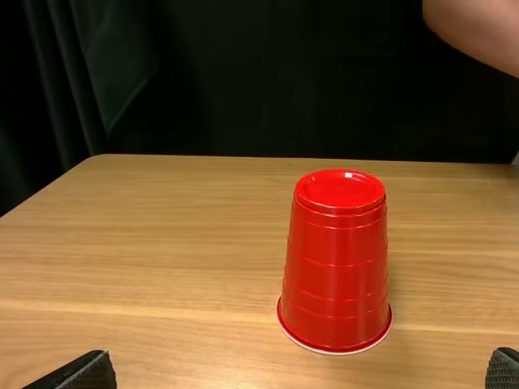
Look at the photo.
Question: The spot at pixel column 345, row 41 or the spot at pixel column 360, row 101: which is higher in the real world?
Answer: the spot at pixel column 345, row 41

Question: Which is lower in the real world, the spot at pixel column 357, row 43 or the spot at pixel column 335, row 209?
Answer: the spot at pixel column 335, row 209

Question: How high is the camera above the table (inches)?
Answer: 9.1 in

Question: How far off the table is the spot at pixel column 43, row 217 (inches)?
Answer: 0.0 in

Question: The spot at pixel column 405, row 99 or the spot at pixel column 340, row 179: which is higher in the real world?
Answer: the spot at pixel column 340, row 179

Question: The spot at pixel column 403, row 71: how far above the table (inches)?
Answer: 4.6 in

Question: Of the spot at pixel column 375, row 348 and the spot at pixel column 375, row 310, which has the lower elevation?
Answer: the spot at pixel column 375, row 348

